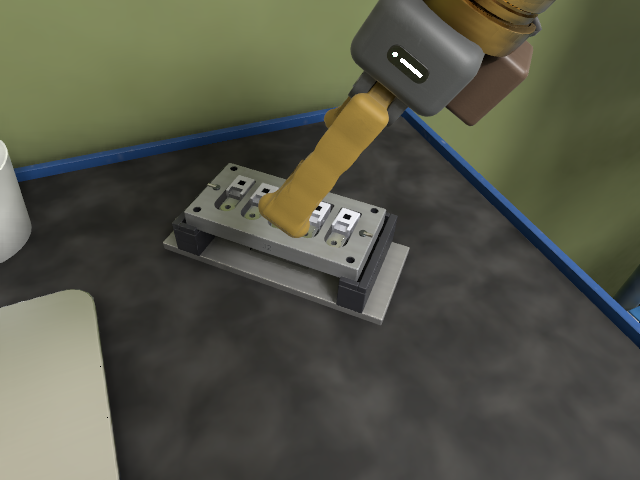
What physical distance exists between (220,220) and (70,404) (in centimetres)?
15.6

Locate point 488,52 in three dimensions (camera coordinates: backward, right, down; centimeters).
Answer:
(-18.9, 6.8, -7.5)

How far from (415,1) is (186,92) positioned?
0.353m

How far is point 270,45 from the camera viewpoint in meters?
0.481

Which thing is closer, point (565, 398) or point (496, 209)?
point (565, 398)

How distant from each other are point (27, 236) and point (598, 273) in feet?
4.659

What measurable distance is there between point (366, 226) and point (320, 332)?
0.088m

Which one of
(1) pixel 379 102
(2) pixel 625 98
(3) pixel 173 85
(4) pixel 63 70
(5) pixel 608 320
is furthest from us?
(2) pixel 625 98

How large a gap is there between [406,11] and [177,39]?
32.8 cm

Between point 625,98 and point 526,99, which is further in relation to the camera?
point 625,98

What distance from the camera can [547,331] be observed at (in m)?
0.360

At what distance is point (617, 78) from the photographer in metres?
0.760

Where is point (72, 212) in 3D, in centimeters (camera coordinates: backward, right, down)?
(-42.7, -22.5, -2.5)

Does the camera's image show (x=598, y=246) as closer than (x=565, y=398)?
No

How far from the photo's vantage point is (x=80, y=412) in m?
0.282

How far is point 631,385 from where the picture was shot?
0.332 metres

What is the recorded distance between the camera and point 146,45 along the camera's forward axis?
0.432 m

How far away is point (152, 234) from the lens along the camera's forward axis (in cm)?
41.2

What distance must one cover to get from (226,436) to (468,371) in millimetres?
171

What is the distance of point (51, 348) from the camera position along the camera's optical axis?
311 millimetres

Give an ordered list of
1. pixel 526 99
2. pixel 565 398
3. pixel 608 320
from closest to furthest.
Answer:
pixel 565 398
pixel 608 320
pixel 526 99

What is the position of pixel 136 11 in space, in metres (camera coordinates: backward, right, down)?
(-0.410, -0.160, -0.199)

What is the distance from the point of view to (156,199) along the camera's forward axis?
0.445 meters
